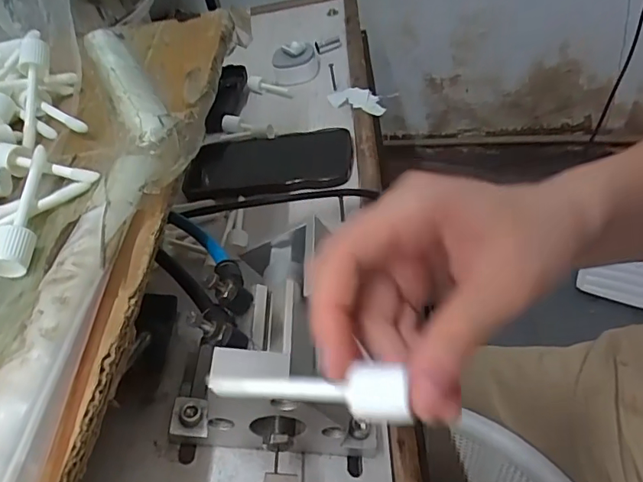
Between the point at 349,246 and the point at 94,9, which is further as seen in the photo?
the point at 94,9

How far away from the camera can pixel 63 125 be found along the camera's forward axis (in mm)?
315

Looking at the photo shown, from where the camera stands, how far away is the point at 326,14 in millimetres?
773

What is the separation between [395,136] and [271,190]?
1.243 m

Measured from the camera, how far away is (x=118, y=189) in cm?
25.0

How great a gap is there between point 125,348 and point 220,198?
0.291 meters

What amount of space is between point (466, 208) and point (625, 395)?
315mm

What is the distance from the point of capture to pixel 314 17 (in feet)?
2.611

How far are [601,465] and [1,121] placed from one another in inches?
20.00

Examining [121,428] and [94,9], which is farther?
[94,9]

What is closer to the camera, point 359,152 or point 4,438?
point 4,438

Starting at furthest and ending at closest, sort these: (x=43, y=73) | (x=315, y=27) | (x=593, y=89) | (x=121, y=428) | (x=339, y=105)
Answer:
(x=593, y=89) > (x=315, y=27) > (x=339, y=105) > (x=43, y=73) > (x=121, y=428)

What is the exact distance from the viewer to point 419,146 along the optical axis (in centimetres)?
160.7

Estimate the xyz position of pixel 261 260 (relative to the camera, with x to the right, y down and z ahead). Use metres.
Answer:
(-0.040, 0.012, 0.328)

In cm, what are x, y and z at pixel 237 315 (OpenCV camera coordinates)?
(-4.5, 4.0, 26.3)

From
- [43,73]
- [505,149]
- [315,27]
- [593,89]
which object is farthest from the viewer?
[505,149]

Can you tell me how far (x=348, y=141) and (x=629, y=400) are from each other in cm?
33.0

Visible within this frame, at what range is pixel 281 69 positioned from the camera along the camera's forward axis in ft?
2.007

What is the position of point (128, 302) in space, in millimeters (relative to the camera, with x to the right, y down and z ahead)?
(-86, 27, 217)

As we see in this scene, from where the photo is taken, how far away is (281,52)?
619 mm

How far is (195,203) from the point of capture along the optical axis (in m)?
0.487

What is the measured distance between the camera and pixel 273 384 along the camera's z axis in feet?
0.625
